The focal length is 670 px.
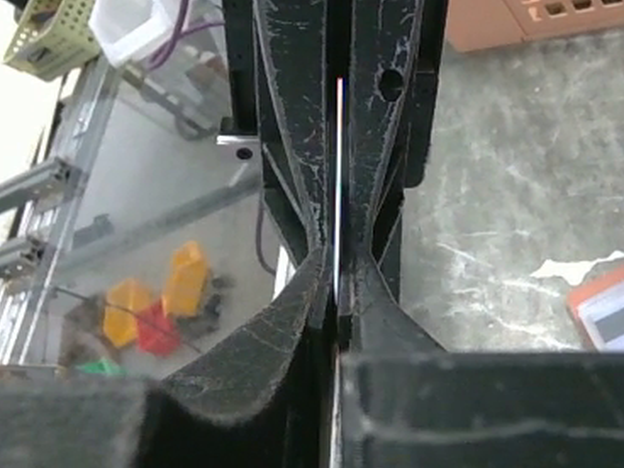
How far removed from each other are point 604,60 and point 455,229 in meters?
0.164

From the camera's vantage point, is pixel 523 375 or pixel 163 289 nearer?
pixel 523 375

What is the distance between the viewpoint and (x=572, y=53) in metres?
0.478

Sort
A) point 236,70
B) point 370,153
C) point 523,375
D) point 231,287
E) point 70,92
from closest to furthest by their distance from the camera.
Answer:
point 523,375, point 370,153, point 236,70, point 231,287, point 70,92

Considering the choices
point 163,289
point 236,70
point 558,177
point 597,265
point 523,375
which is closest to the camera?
point 523,375

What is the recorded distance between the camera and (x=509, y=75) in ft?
1.667

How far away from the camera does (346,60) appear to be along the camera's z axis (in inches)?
7.48

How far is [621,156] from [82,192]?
70.3 centimetres

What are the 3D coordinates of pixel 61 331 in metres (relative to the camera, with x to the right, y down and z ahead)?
(-0.276, 0.107, 0.776)

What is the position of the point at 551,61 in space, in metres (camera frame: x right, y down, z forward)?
(0.183, -0.131, 0.487)

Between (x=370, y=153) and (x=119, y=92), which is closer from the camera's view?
(x=370, y=153)

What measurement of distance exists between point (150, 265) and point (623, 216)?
19.30 inches

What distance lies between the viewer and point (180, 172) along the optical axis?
0.775 m

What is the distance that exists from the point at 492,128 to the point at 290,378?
1.488 feet

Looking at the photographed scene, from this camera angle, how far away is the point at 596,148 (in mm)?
433

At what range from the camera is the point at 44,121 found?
3.916ft

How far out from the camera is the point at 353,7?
0.599 ft

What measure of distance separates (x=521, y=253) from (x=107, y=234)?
534mm

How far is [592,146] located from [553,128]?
0.117 ft

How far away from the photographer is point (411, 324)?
9.8cm

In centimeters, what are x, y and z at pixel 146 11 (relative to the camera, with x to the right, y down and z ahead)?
(-23.3, -31.5, 93.9)

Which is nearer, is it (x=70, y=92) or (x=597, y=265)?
(x=597, y=265)

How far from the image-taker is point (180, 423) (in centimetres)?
3.8
